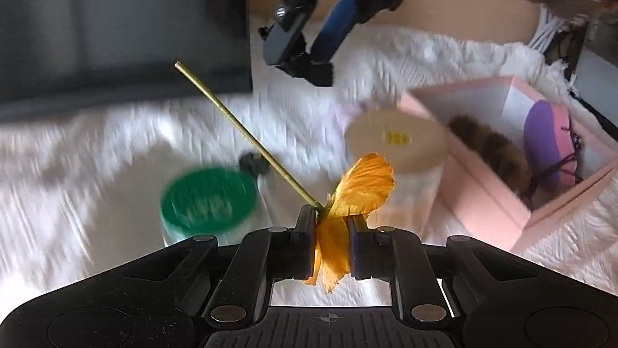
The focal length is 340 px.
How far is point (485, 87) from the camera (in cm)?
40.6
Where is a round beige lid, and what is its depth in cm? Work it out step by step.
Location: (411, 142)
Opposite edges: (348, 126), (445, 156)
Span in pixels = √((445 − 348)² + (156 − 126)²) = 102 px
Physical span ≈ 6.8 cm
Distance from the camera = focal length × physical span / span in pixels = 340 × 6.8 / 102 = 22.7 cm
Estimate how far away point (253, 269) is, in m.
0.077
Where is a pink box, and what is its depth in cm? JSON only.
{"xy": [489, 210], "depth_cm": 25.3}
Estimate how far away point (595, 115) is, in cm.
42.4
